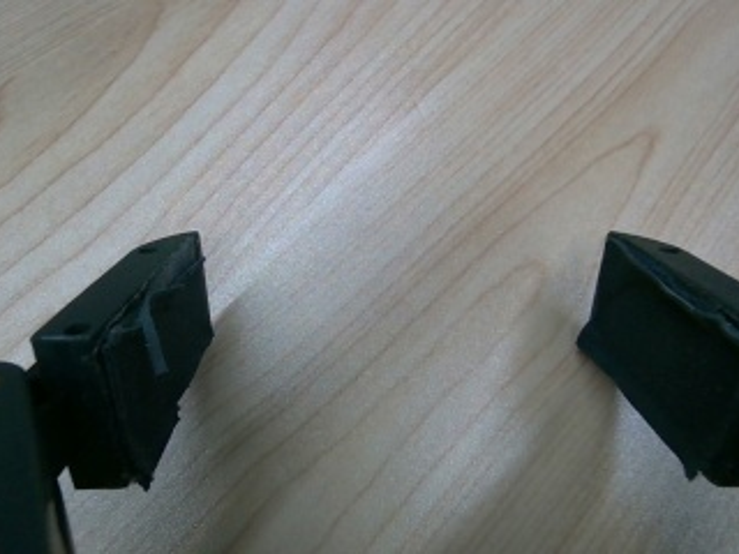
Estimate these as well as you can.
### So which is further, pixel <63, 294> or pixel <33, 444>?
Pixel <63, 294> sits farther back.

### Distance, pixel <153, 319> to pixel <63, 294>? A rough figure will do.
Just about 47mm.

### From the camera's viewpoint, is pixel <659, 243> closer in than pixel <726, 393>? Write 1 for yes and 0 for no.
0

